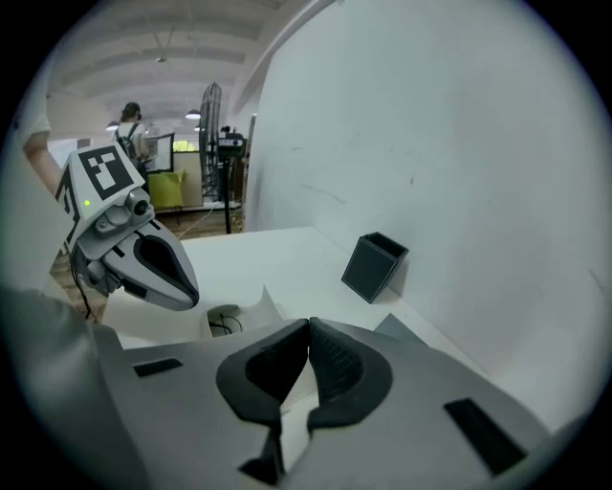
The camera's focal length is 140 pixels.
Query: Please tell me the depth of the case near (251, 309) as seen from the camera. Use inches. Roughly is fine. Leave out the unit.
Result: 9
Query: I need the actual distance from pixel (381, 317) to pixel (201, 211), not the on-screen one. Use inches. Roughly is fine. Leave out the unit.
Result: 102
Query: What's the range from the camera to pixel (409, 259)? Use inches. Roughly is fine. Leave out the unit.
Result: 12
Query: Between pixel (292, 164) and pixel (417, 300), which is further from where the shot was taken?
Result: pixel (292, 164)
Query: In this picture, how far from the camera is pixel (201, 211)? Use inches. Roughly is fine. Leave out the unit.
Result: 77
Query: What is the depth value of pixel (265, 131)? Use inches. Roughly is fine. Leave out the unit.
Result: 37
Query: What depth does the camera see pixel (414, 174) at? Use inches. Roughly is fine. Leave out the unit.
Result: 11
